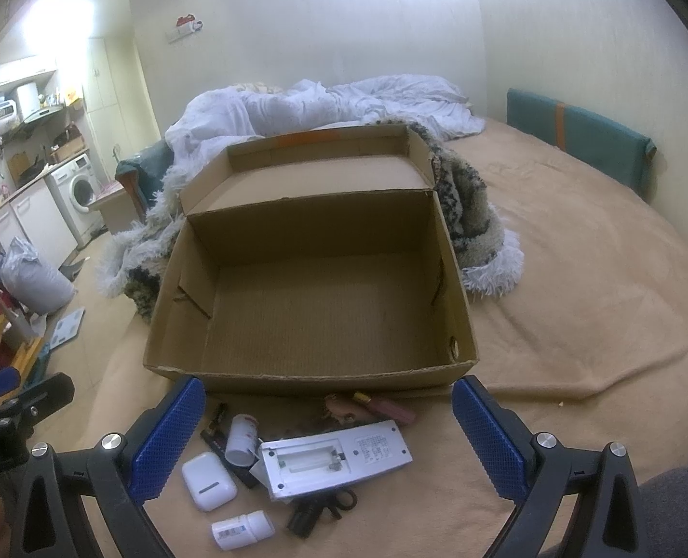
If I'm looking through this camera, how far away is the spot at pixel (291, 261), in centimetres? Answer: Roughly 38.9 centimetres.
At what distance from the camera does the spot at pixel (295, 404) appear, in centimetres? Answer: Roughly 27.7 centimetres.
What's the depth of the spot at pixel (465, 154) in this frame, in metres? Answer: Roughly 0.863 metres.
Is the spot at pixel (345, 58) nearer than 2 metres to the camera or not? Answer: Yes.
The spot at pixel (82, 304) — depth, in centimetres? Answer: Roughly 127.3 centimetres.
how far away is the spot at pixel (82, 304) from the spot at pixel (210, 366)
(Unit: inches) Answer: Roughly 67.5 inches.
